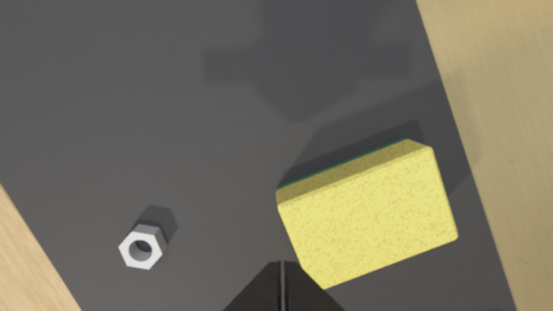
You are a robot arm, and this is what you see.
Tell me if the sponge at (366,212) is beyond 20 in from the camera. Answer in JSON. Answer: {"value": false}
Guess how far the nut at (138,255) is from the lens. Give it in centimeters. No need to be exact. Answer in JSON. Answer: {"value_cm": 25}
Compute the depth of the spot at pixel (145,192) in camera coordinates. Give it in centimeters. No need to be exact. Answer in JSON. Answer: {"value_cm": 24}
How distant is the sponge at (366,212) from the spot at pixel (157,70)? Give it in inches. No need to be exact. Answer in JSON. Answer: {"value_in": 6}
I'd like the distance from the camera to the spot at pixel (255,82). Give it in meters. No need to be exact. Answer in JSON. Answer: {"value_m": 0.23}
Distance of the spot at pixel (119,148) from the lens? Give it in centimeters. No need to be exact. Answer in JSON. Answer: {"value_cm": 24}
